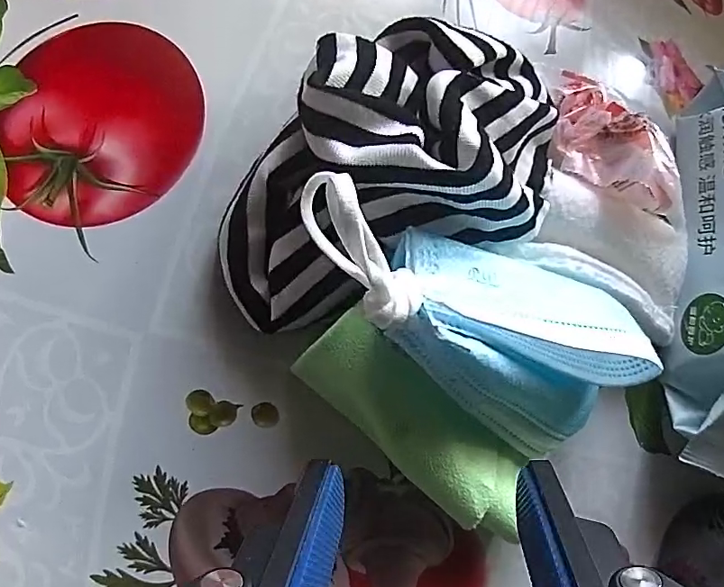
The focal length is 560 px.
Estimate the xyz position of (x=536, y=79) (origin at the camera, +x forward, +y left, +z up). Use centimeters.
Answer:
(16.3, -5.4, 7.0)

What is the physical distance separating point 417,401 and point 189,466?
0.213ft

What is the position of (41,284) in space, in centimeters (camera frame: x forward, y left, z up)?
(13.5, 8.9, 0.4)

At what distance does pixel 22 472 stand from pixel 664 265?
0.719 feet

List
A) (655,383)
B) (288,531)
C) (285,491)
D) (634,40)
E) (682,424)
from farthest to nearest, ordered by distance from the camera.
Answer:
(634,40) → (655,383) → (682,424) → (285,491) → (288,531)

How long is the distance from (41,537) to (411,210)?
0.133 metres

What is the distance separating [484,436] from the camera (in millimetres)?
147

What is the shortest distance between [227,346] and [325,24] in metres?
0.111

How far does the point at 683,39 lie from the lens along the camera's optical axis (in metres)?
0.250

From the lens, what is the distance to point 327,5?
175mm

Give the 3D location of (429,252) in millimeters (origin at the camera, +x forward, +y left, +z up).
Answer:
(130, -16, 10)

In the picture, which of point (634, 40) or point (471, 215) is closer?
point (471, 215)

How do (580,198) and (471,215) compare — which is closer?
(471,215)

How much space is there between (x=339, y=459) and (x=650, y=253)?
128mm

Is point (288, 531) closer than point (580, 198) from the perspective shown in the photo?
Yes

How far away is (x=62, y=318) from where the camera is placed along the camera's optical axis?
136 millimetres

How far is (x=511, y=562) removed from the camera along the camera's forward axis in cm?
16.8

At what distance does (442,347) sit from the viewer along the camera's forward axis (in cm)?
12.1

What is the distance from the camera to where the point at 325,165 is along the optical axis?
0.413 ft

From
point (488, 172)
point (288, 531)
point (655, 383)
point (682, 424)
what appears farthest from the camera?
point (655, 383)

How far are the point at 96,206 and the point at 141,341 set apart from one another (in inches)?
1.58

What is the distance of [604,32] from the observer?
0.223 meters

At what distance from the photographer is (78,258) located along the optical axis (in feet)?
0.458
